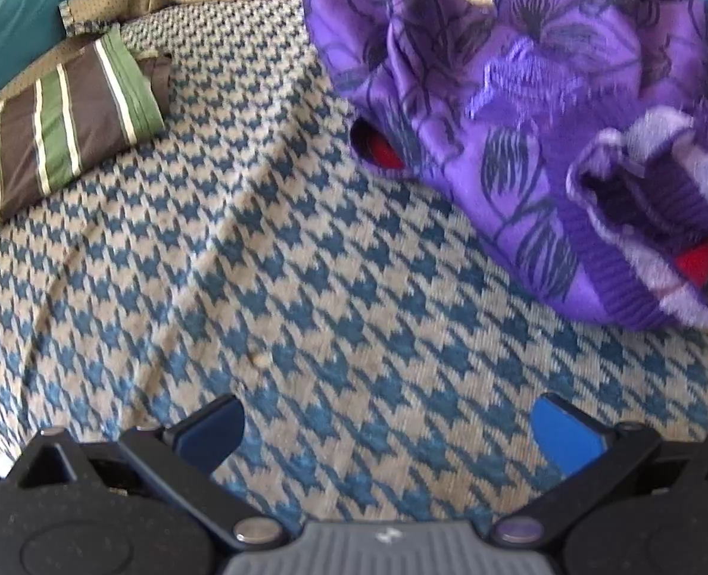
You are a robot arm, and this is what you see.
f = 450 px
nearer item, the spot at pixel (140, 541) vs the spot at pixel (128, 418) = spot at pixel (140, 541)
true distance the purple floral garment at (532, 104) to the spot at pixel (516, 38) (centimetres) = 5
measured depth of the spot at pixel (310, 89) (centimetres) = 31
